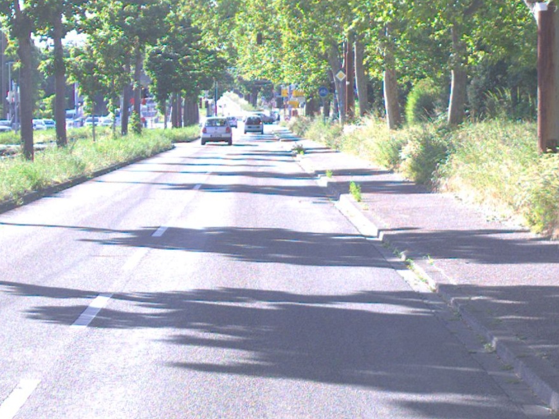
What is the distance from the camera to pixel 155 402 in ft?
37.8

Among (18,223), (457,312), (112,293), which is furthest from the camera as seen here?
(18,223)

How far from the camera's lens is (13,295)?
59.2 ft

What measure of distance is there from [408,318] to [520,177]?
50.7ft

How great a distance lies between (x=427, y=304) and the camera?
17116mm

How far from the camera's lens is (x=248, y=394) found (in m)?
11.6

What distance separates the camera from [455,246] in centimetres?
2288

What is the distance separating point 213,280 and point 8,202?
14173 millimetres

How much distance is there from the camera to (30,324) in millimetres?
15598

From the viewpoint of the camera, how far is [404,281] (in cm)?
1919

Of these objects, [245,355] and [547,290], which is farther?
[547,290]

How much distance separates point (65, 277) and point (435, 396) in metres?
8.43

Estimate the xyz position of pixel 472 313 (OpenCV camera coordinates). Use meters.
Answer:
(1.44, 0.77, 16.40)

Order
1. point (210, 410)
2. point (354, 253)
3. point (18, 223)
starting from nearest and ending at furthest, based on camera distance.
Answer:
point (210, 410) < point (354, 253) < point (18, 223)

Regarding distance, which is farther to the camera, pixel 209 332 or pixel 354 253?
pixel 354 253

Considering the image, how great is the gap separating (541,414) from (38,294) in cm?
772

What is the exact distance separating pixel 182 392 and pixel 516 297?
17.7 feet

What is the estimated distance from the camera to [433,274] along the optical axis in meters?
19.8

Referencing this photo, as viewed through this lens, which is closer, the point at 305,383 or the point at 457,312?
the point at 305,383

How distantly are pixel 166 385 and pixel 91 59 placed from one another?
171 feet

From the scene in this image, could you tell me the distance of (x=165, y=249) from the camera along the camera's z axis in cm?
2366

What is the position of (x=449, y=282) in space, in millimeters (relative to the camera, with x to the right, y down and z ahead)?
(1480, 627, 19181)

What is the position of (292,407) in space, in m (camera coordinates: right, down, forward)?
(0.07, 1.00, 11.26)
